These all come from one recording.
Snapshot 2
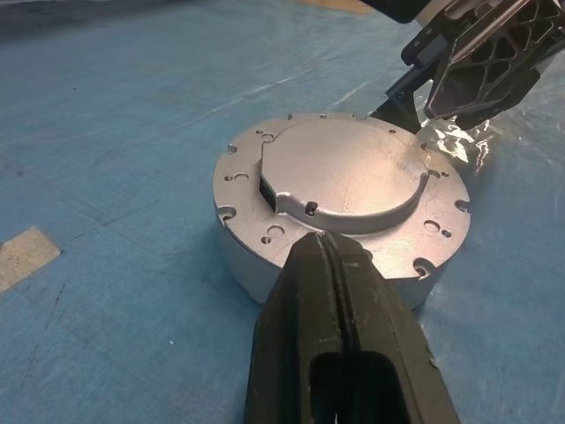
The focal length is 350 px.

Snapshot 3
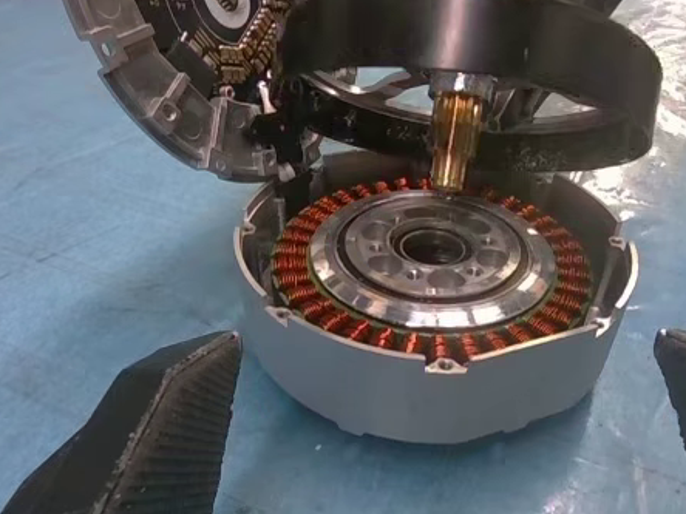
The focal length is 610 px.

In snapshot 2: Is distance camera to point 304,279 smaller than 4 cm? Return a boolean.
false
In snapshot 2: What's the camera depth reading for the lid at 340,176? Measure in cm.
12.4 cm
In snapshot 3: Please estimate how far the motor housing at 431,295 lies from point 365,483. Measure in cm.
4.3 cm
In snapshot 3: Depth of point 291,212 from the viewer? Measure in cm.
16.8 cm
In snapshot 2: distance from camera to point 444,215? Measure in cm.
12.2 cm
